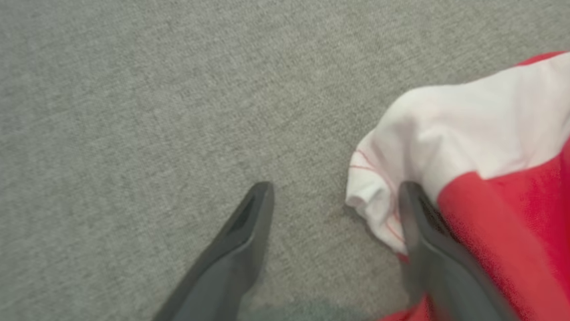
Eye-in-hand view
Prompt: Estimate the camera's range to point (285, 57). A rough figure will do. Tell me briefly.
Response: About 5 inches.

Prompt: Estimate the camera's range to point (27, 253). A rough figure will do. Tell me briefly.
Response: About 4 inches.

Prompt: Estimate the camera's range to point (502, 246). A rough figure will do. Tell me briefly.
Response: About 3 inches.

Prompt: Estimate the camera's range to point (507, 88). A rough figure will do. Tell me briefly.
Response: About 4 inches.

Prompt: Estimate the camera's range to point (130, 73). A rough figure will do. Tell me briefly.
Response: About 5 inches.

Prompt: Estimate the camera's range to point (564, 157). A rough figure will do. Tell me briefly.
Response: About 3 inches.

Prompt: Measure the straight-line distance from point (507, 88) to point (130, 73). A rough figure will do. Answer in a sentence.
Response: I get 5 inches.

